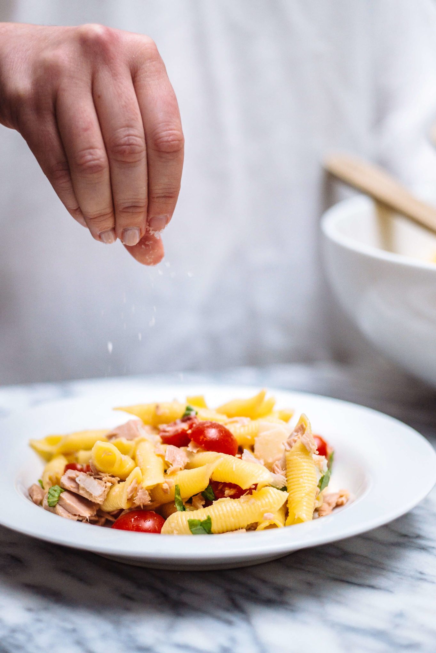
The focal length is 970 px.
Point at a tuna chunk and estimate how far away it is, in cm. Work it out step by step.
Position in the image: (85, 485)
Opposite edges: (62, 477), (107, 493)
Size in the image = √((107 − 62)² + (493 − 477)²) = 48 px
Physical size ≈ 2.3 cm
Distance = focal length × physical size / size in the image = 970 × 2.3 / 48 = 46.5 cm
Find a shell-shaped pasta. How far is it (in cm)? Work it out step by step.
Position in the image: (229, 512)
Opposite edges: (161, 531), (286, 497)
Size in the image = √((286 − 161)² + (531 − 497)²) = 130 px
Physical size ≈ 5.8 cm
Distance = focal length × physical size / size in the image = 970 × 5.8 / 130 = 43.3 cm
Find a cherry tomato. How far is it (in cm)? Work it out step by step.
Position in the image: (139, 521)
Opposite edges: (114, 521), (164, 521)
Size in the image = 164 − 114 = 50 px
Physical size ≈ 2.3 cm
Distance = focal length × physical size / size in the image = 970 × 2.3 / 50 = 44.6 cm
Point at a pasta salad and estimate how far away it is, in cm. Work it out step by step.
Position in the image: (190, 471)
Opposite edges: (28, 489), (331, 465)
Size in the image = √((331 − 28)² + (489 − 465)²) = 304 px
Physical size ≈ 14.6 cm
Distance = focal length × physical size / size in the image = 970 × 14.6 / 304 = 46.6 cm
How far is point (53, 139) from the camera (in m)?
0.45
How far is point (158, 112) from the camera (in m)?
0.45
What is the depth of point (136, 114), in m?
0.44
